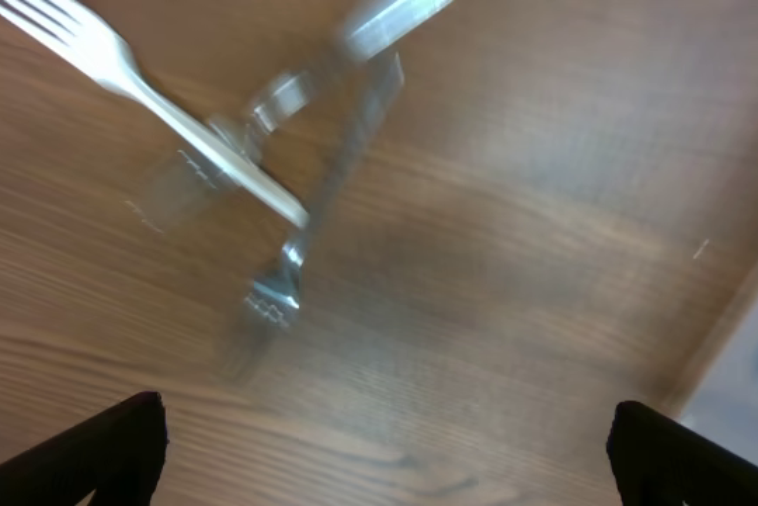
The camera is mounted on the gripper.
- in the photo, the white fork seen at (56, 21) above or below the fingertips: Above.
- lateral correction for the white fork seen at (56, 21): Left.
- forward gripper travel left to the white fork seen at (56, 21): 178 millimeters.
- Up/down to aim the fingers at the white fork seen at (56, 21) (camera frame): Up.
